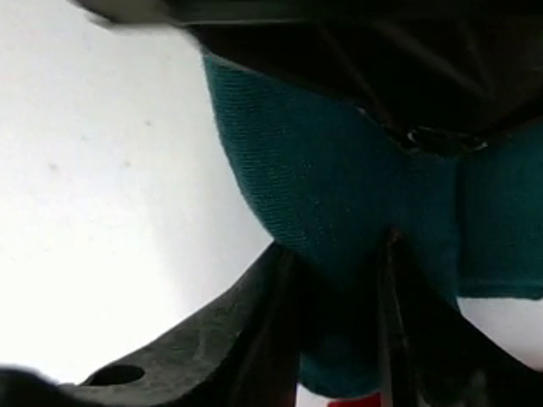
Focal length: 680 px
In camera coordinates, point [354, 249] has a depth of 129 mm.
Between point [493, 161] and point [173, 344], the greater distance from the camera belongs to point [493, 161].
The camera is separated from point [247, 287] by 113 mm.
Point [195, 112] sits 171 mm from the camera.
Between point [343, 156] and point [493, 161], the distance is 32 mm.
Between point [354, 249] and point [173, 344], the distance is 48 mm.
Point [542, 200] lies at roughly 129 mm from the camera.
